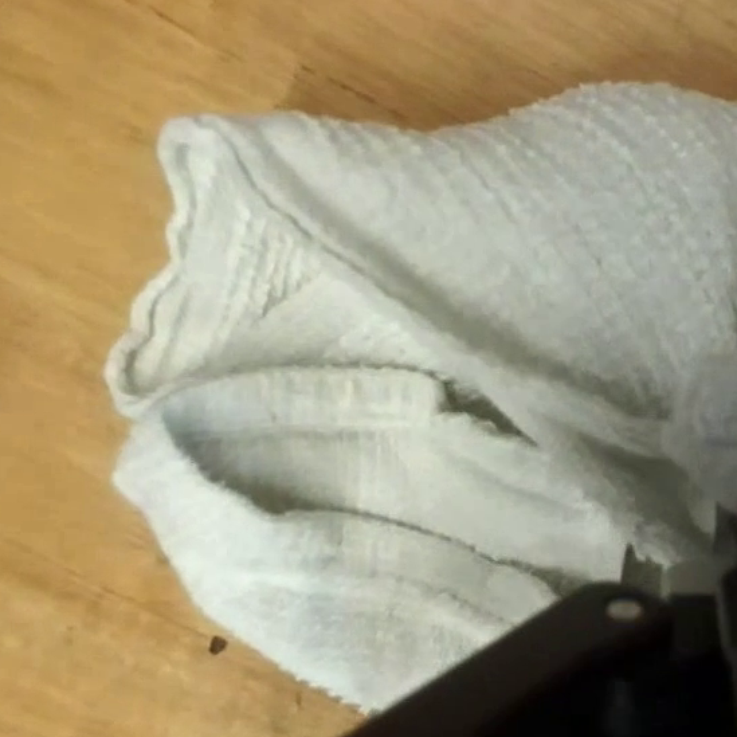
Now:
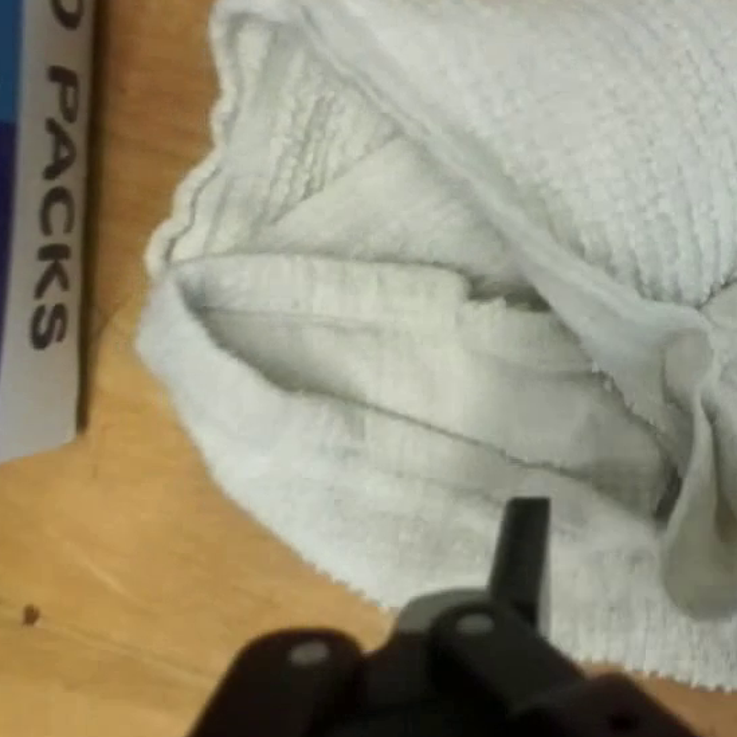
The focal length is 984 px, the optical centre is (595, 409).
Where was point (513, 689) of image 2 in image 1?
on the gripper
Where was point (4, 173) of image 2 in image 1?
out of view
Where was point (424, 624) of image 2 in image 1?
on the gripper
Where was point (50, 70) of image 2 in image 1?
out of view
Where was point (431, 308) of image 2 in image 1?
moved
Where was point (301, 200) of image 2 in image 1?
moved
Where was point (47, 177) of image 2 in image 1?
out of view
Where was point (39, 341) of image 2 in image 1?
out of view
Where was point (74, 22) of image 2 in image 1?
out of view
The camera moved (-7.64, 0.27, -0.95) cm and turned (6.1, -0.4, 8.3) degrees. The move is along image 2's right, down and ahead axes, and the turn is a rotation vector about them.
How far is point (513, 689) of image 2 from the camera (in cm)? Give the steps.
Match in image 1: it moves with the camera, so can't triangulate
Estimated depth ≈ 10.3 cm
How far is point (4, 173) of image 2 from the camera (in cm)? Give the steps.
Match in image 1: out of view, so can't triangulate
Estimated depth ≈ 21.1 cm
